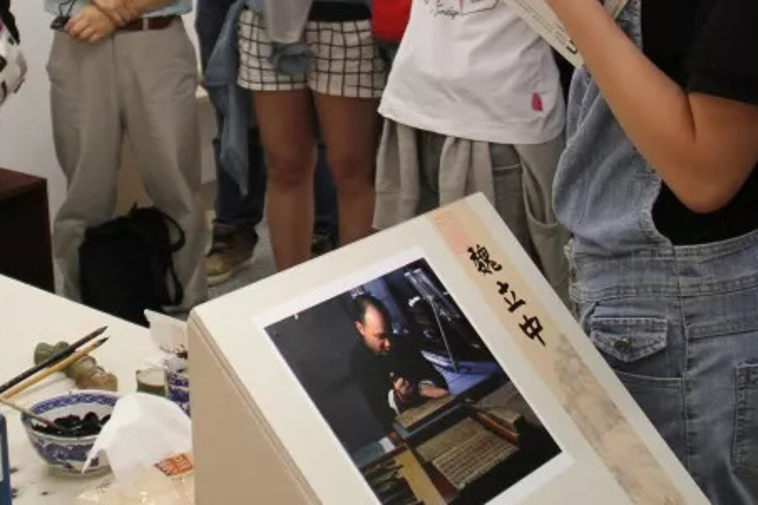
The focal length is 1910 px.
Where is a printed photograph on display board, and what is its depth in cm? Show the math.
Location: (415, 398)
Edge pixels: (328, 298), (494, 495)
Size in the image = sqrt((494 - 328)^2 + (495 - 298)^2) = 258 px
Real size: about 26.1 cm
Distance = focal length * real size / size in the image = 1910 * 26.1 / 258 = 193.2 cm
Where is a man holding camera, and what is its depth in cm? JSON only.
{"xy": [460, 2], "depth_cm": 306.5}
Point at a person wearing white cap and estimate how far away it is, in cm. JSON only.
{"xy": [337, 7], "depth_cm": 394.5}
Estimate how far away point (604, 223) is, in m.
2.15
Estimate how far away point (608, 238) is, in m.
2.14
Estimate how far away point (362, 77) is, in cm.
391.8
